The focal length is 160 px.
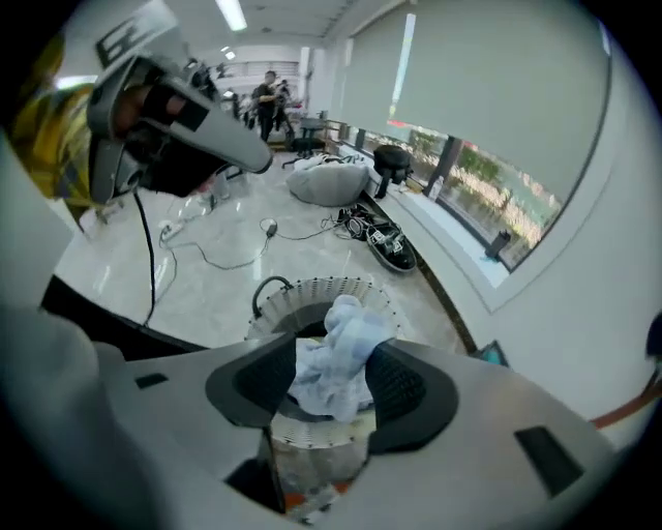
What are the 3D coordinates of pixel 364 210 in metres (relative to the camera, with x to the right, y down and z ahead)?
(0.330, -0.493, 1.507)

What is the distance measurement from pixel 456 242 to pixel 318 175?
116.8cm

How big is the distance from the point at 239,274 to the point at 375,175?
150.2 centimetres

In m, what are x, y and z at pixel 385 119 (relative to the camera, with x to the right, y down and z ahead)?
(0.622, -1.627, 1.398)

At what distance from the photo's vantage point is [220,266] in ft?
2.938

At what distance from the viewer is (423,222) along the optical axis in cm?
103.9

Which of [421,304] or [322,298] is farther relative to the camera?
[421,304]

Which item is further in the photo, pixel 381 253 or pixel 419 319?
pixel 381 253

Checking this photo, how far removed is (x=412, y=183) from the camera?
49.60 inches

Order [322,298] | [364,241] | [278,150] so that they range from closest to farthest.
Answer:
1. [322,298]
2. [364,241]
3. [278,150]

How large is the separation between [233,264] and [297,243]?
46.3cm

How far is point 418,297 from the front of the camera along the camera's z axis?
3.147ft

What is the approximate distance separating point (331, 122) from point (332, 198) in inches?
91.38

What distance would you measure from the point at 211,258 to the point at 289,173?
170.9cm

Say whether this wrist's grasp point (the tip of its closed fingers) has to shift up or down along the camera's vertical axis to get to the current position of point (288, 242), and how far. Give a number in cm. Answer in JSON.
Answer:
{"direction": "up", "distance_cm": 17.9}

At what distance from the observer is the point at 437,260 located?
973mm

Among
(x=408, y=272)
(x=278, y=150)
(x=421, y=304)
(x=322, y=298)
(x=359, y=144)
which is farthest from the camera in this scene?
(x=278, y=150)

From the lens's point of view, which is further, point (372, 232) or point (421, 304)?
point (372, 232)

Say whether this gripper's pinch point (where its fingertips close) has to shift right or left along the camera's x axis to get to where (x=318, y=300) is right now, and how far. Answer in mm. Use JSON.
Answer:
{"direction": "left", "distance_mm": 38}

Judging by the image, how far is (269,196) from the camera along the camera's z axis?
1.553 metres

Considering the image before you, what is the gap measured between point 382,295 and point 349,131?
3.122m

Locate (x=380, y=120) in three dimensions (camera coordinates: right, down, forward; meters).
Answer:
(0.587, -1.685, 1.476)

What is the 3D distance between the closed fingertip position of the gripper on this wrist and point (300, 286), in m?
0.359

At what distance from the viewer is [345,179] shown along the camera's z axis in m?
1.311

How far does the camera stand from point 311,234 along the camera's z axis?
1.212 m

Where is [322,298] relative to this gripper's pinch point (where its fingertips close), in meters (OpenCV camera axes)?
(-0.024, 0.076, 0.404)

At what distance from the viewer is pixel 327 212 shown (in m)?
1.457
